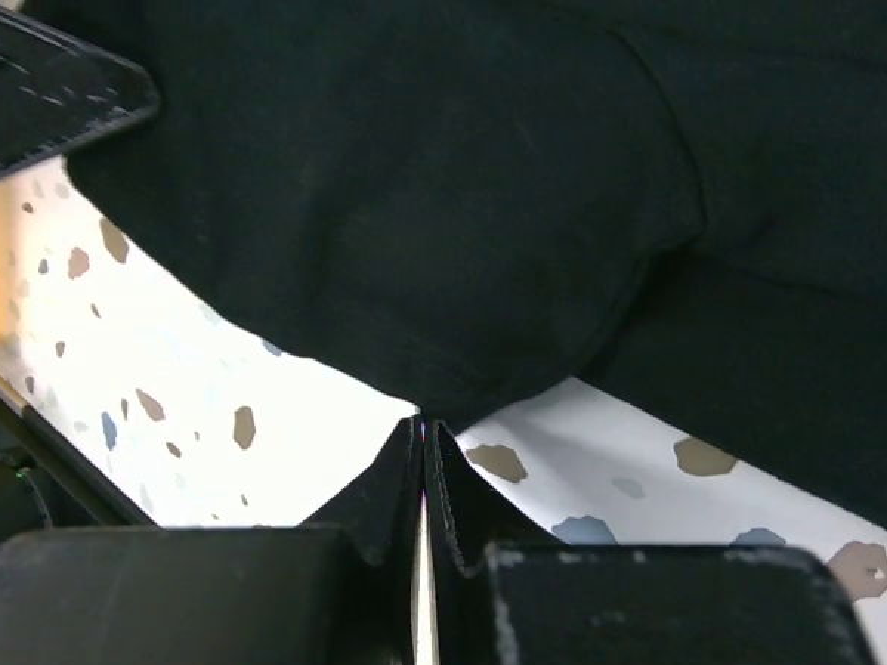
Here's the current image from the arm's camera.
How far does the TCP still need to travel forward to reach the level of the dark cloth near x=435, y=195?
4 cm.
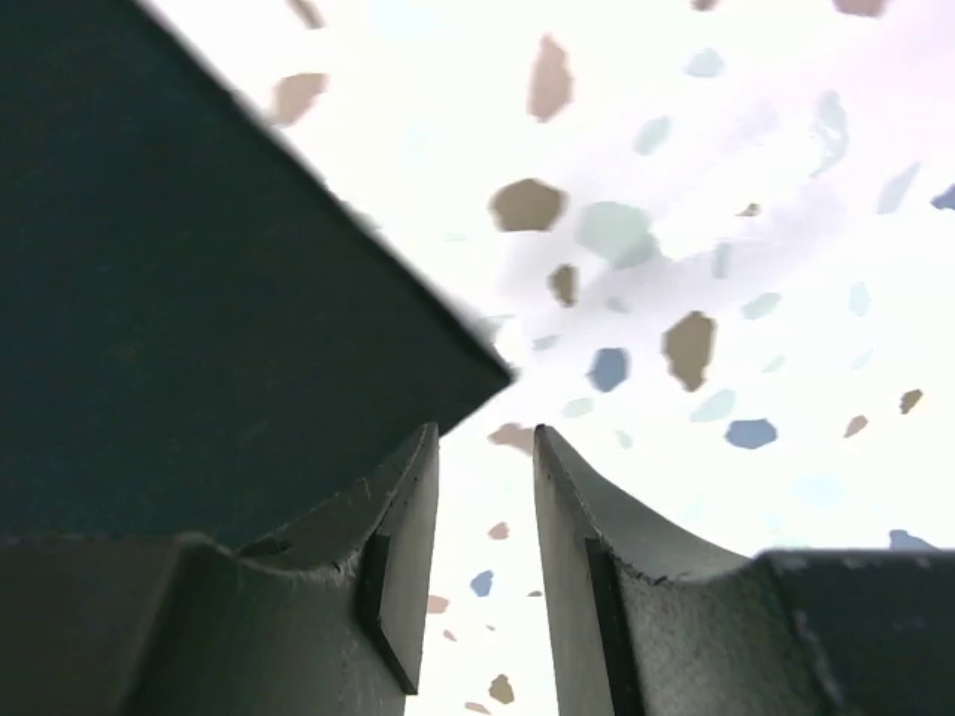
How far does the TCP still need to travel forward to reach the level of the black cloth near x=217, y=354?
6 cm.
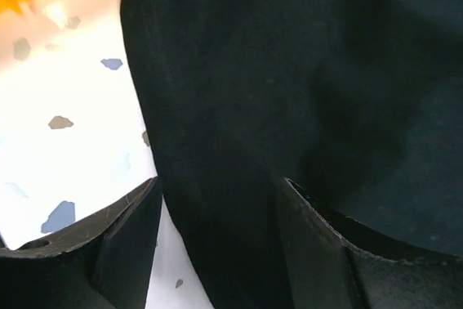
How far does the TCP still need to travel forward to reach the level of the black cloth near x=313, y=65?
5 cm.
